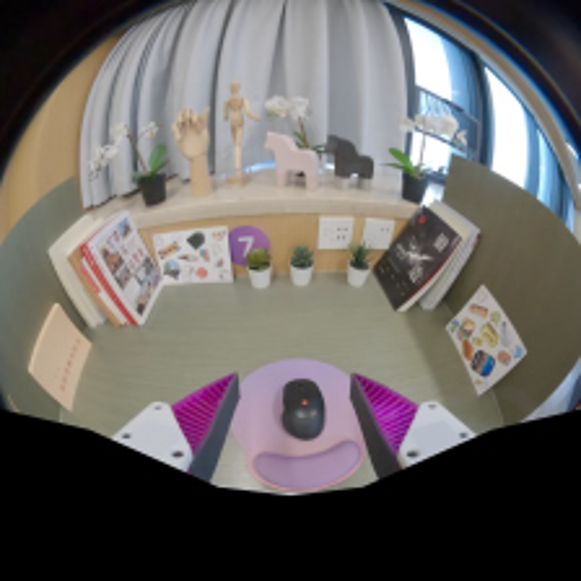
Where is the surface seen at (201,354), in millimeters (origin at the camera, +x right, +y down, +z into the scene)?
(-181, 130, 421)

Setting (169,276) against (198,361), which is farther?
(169,276)

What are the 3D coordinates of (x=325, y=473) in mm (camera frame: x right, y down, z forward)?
(50, 267, 244)

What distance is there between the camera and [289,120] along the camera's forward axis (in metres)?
0.700

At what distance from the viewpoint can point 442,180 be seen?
998 millimetres

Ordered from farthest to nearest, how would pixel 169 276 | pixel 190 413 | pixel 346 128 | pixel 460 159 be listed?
pixel 346 128 → pixel 169 276 → pixel 460 159 → pixel 190 413

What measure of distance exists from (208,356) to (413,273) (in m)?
0.497

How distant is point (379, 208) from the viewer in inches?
20.54

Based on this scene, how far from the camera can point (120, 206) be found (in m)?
0.574

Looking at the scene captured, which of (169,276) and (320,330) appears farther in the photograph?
(169,276)

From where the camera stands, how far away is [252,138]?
70.2cm

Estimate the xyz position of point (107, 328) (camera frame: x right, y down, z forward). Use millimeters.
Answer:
(-489, 102, 447)

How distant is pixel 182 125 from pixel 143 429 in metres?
0.581

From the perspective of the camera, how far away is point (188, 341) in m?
0.443

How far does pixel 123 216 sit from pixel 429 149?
4.533 ft

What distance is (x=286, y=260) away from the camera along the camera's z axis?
1.952ft

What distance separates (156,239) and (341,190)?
50.7 centimetres

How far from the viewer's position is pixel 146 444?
2.32 inches

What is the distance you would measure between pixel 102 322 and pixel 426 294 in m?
0.876

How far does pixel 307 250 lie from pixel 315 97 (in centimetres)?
58.2

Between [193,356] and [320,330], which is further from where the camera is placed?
[320,330]

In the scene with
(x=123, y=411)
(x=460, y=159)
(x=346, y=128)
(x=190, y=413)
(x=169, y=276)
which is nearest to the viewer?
(x=190, y=413)

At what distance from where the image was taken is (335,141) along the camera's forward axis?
46.9 cm
